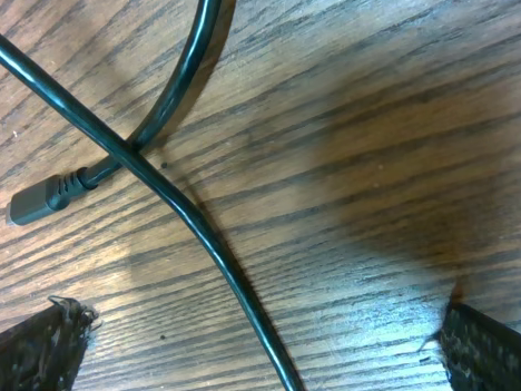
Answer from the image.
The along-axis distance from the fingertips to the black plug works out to 0.024 metres.
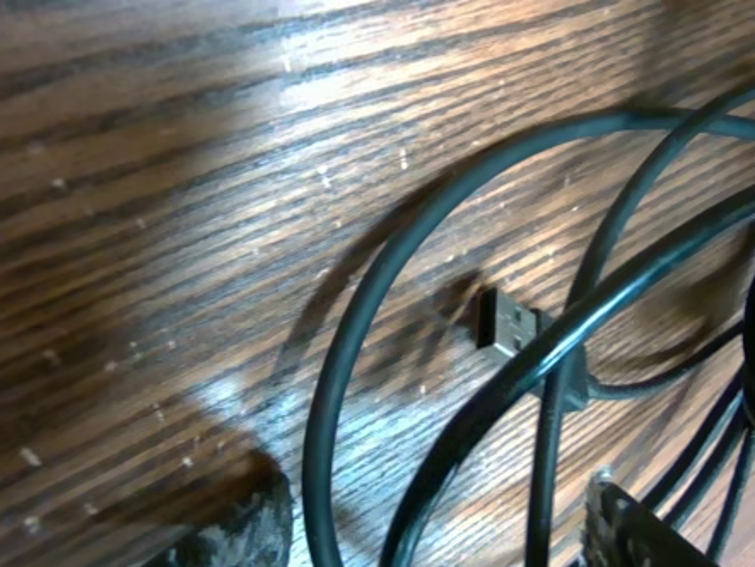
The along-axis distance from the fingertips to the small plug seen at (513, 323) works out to 0.025 metres.
